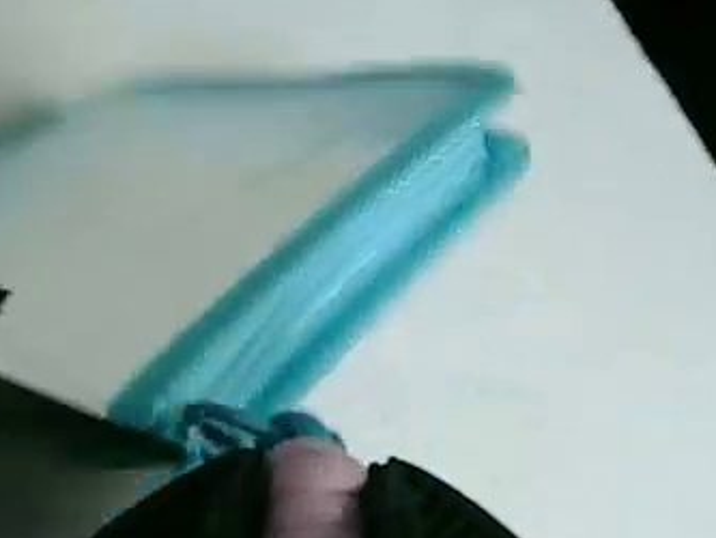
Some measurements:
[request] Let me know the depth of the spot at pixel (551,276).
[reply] I'd estimate 46.0 cm.
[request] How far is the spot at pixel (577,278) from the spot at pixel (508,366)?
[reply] Close to 6.6 cm.
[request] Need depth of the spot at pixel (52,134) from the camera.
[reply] Depth: 39.5 cm.
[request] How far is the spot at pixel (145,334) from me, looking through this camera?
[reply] 37.0 cm or so.
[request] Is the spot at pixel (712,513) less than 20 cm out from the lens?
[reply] No.
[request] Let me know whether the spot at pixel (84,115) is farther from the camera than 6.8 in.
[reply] Yes.
